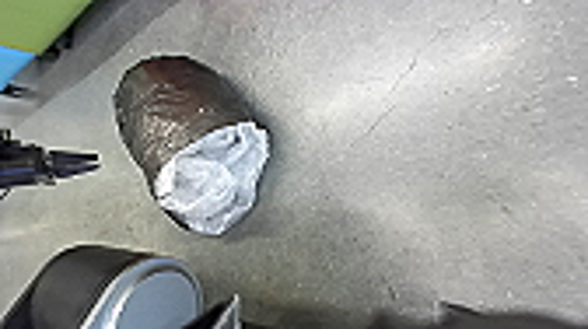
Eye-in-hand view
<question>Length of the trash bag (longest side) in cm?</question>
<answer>37.2 centimetres</answer>
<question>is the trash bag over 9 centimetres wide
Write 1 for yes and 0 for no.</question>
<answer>1</answer>
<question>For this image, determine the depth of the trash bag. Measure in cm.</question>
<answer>53.9 centimetres</answer>
